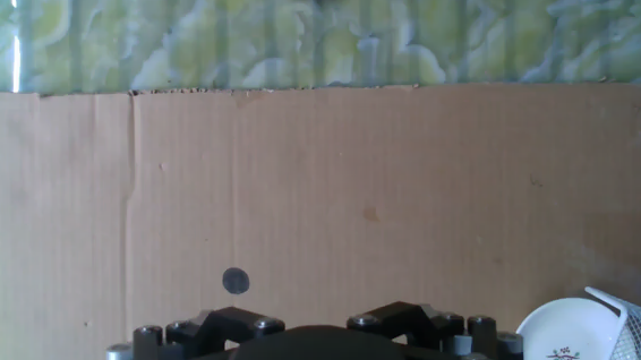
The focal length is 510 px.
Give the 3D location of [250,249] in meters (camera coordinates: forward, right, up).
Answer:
(0.417, -0.056, -0.056)

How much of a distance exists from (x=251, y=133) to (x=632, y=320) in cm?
31.6

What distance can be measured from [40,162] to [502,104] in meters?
0.375

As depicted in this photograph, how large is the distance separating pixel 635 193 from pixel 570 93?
3.82 inches

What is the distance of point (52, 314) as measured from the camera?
1.366 ft

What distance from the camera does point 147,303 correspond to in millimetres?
418

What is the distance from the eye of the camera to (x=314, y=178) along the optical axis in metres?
0.415

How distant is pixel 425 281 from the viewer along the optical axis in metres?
0.417

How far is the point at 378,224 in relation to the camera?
41.6 centimetres

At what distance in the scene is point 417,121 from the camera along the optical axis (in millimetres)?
415

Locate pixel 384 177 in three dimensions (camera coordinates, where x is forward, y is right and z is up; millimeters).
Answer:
(415, 52, 2)

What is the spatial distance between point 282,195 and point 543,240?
21.4cm

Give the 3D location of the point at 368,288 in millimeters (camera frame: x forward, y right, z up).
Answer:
(418, 39, -88)

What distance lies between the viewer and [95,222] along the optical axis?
0.415 meters

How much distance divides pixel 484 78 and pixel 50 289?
0.390 meters

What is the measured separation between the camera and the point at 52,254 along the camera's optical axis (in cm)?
41.5

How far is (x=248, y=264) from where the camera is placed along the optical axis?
1.368 ft

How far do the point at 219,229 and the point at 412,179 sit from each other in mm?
162
